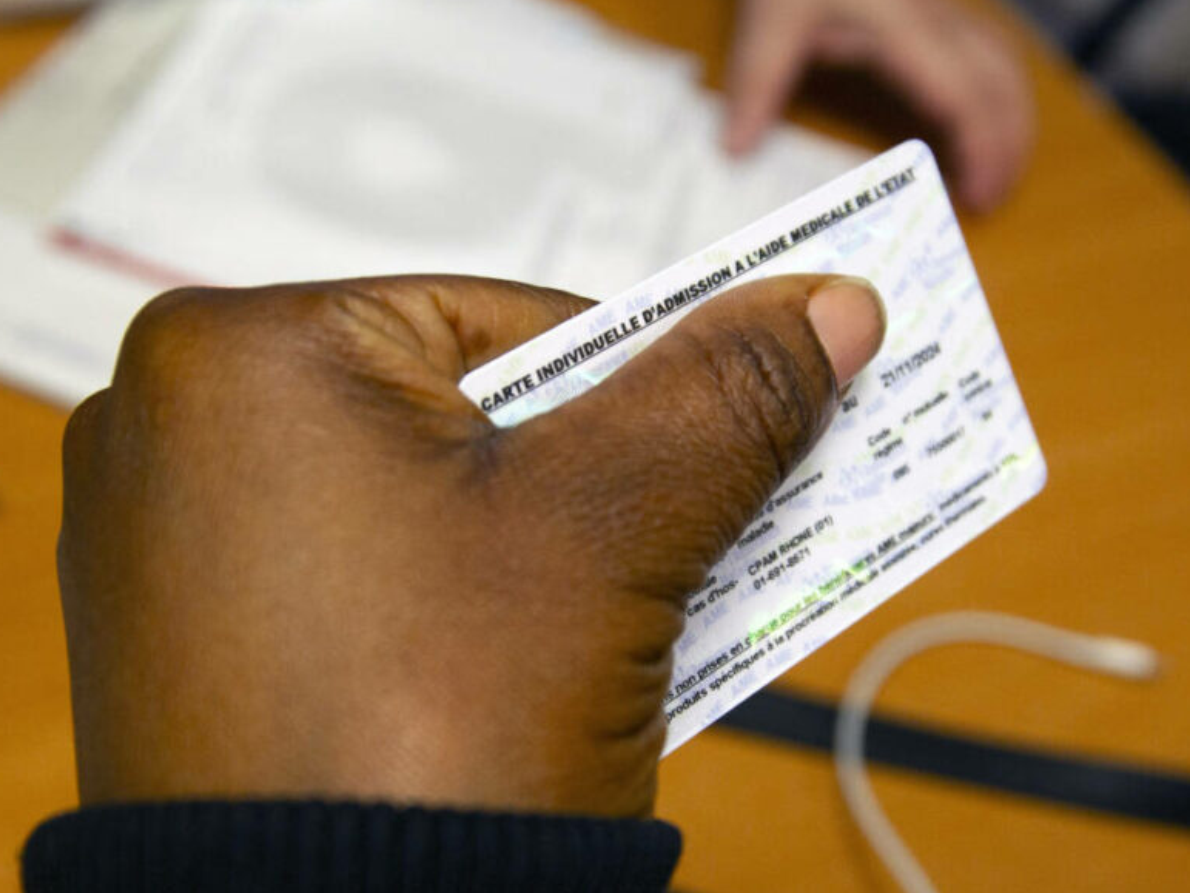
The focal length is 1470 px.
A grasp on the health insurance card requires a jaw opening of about 9.6 centimetres.
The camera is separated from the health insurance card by 22.0 centimetres.
